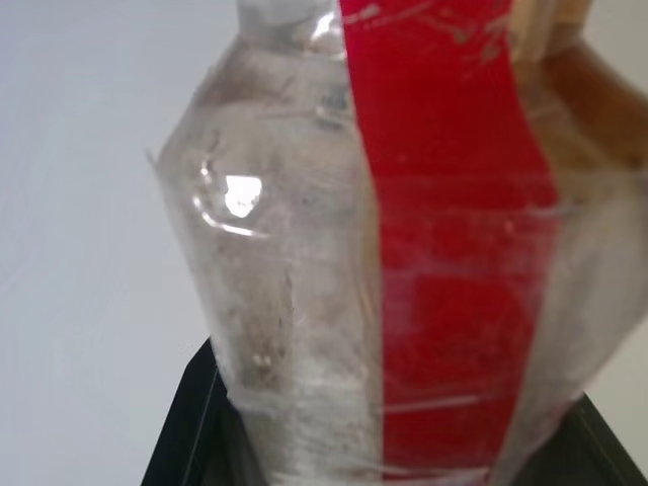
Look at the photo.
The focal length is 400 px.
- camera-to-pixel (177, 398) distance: 0.066 metres
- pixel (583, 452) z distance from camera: 0.064 metres
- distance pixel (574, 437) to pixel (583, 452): 0.002 metres
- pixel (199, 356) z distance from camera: 0.073 metres
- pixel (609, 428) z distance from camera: 0.068 metres
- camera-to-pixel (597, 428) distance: 0.066 metres
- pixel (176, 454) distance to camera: 0.059 metres
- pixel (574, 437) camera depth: 0.066 metres
